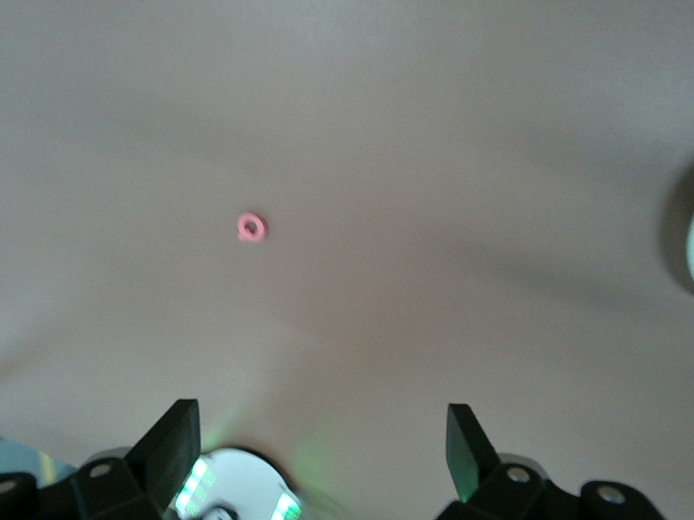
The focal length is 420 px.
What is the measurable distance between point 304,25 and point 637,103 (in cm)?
30.4

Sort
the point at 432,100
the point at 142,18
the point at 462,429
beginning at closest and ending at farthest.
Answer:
1. the point at 462,429
2. the point at 432,100
3. the point at 142,18

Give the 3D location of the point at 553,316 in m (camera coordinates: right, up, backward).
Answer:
(0.222, -0.057, -0.456)

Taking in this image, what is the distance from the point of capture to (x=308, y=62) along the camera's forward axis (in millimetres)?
405

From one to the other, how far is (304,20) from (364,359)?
0.386m

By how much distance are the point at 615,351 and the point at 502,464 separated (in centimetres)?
42.7

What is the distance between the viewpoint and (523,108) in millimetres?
379

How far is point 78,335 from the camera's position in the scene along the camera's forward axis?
2.131ft

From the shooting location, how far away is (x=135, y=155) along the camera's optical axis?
49.2 cm

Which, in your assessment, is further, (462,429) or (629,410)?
(629,410)

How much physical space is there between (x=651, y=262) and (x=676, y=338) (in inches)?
3.73

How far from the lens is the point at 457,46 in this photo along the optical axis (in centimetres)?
37.0

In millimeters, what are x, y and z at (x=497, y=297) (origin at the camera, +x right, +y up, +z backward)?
(162, -36, -462)

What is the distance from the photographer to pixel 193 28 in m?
0.415

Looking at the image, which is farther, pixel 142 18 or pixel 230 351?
pixel 230 351

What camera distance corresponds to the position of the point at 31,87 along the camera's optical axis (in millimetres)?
484

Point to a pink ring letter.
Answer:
[251, 226]

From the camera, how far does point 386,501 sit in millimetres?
648
